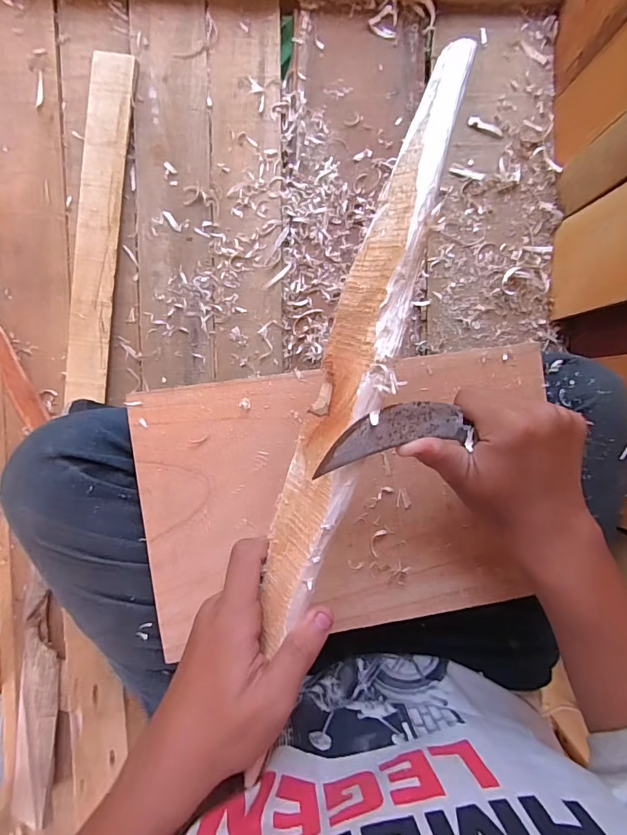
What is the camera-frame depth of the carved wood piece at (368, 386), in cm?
25.9
